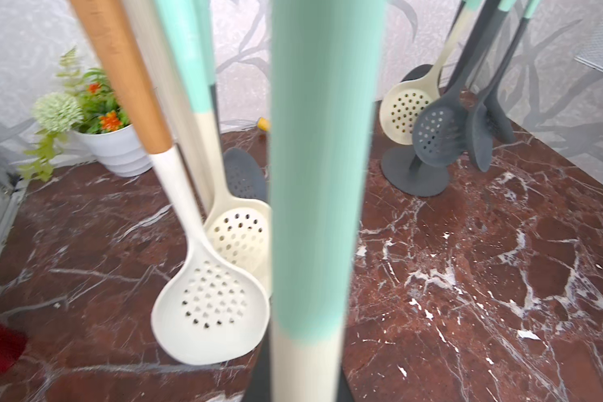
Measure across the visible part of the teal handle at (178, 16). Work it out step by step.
Actual span ~ 1.8 cm
Endpoints: (162, 21), (195, 12)
Span in pixels = sqrt((195 - 162)**2 + (21 - 12)**2) = 34 px
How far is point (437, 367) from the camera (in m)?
0.349
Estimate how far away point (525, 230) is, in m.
0.492
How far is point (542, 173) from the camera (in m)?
0.595
